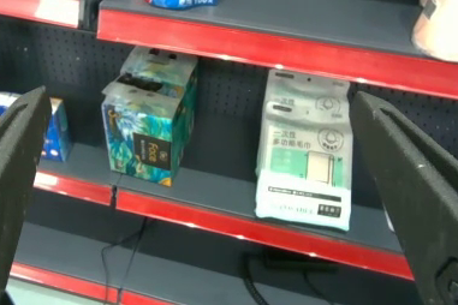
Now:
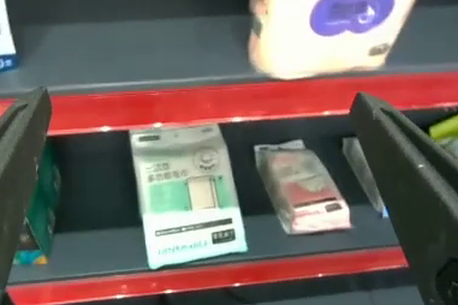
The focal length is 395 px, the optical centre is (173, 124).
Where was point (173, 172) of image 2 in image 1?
[297, 141]
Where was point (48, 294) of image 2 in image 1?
[166, 210]
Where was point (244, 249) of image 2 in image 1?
[346, 228]
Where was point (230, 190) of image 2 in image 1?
[345, 172]
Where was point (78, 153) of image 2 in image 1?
[212, 110]
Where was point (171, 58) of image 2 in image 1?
[341, 24]
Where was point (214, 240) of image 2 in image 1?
[319, 211]
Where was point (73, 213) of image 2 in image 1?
[198, 154]
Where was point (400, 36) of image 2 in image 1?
out of view
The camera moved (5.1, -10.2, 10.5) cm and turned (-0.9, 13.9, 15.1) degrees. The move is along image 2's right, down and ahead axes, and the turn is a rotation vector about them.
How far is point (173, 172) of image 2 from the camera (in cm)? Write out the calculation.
In image 1: (297, 141)
Lens distortion: small
Corrected for the turn = (297, 141) rotated by (0.9, -13.9, -15.1) degrees = (198, 115)
Shift in y = 115 - 172 = -57 px
Pixels from centre = 115 - 124 = -9 px
Depth = (focal length * move down - pixels from centre * move ahead) / shift = (395 * (-10.2) - (-9) * 10.5) / (-57) = (-4029 - (-94.5)) / (-57) = -3934.5 / (-57) = 69.0 cm
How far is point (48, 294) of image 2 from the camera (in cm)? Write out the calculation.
In image 1: (166, 210)
Lens distortion: small
Corrected for the turn = (166, 210) rotated by (0.9, -13.9, -15.1) degrees = (92, 217)
Shift in y = 217 - 294 = -77 px
Pixels from centre = 217 - 124 = 93 px
Depth = (focal length * move down - pixels from centre * move ahead) / shift = (395 * (-10.2) - 93 * 10.5) / (-77) = (-4029 - 976.5) / (-77) = -5005.5 / (-77) = 65.0 cm
